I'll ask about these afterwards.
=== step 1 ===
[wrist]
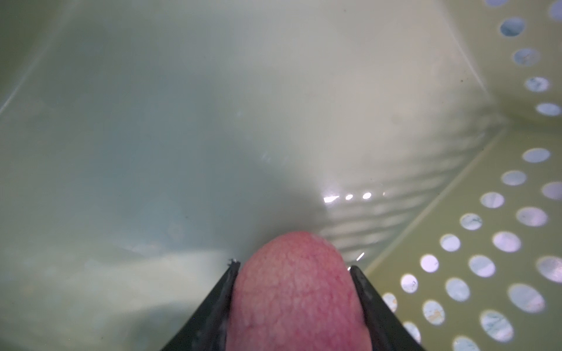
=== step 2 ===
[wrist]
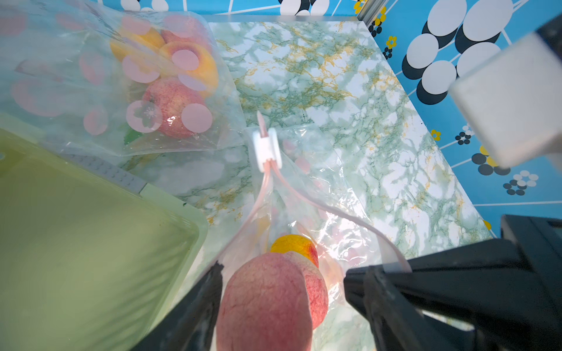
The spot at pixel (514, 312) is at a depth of 6.5 cm.
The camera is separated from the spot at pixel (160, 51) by 21.3 cm.
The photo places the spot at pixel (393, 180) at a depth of 41.2 cm.
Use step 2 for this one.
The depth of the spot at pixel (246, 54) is 37.0 cm.
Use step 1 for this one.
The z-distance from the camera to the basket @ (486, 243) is 9.3 cm.
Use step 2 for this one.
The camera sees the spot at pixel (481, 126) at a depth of 6.0 cm.
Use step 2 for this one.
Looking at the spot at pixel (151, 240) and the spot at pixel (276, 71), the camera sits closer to the spot at pixel (151, 240).
